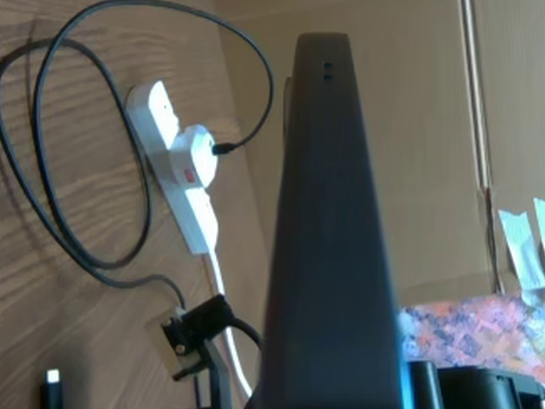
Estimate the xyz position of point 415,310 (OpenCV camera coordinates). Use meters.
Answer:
(0.293, 0.218, 1.093)

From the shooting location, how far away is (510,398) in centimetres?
31.9

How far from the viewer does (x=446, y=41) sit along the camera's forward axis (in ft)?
3.102

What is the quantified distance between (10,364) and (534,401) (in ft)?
1.047

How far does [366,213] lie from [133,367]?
43.0 cm

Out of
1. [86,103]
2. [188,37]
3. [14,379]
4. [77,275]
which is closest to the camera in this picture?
[14,379]

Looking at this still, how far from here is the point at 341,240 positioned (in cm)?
7.2

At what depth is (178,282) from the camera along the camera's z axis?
1.954 ft

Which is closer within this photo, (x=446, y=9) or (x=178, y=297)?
(x=178, y=297)

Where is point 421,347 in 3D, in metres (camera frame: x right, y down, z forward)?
(0.314, 0.300, 1.115)

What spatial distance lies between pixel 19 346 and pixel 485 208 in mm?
886

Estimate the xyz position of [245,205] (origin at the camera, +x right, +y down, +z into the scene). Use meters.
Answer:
(-0.044, 0.002, 0.970)

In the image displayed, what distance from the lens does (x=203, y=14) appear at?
2.737 ft

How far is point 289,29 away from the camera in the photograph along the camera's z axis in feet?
3.208

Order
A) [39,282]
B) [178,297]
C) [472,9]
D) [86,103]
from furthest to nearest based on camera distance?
1. [472,9]
2. [178,297]
3. [86,103]
4. [39,282]

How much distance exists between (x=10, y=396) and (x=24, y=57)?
220mm

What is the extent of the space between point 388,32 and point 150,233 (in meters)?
0.623

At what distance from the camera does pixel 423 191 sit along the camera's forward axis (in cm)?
102.4

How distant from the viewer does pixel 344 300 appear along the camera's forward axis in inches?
2.51

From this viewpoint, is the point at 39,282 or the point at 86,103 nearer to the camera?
the point at 39,282

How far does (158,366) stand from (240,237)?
395 mm

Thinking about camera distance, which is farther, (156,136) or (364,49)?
(364,49)

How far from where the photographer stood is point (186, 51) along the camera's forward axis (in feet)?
2.519
